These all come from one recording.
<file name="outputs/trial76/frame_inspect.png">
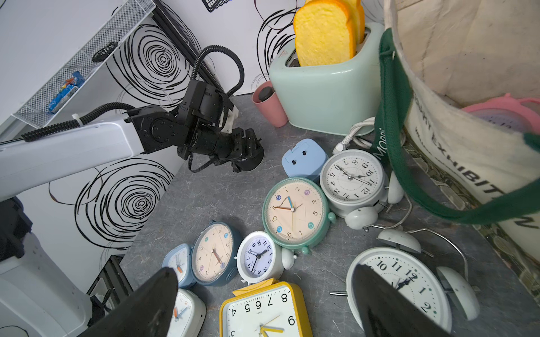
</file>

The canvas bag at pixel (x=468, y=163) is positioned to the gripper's right.
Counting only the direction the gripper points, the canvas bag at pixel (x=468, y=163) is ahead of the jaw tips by 0.074 m.
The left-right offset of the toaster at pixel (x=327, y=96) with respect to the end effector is 0.114 m right.
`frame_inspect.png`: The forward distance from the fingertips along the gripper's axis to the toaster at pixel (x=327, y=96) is 0.309 m.
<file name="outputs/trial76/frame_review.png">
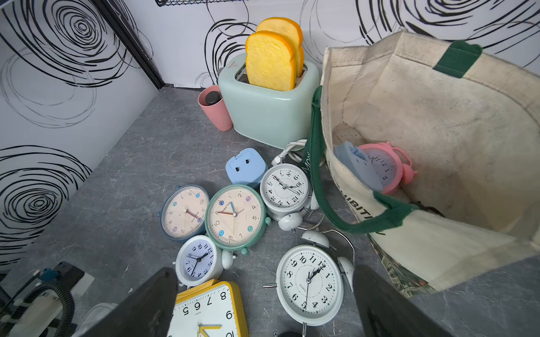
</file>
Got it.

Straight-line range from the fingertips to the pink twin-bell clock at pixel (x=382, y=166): 0.368 m.
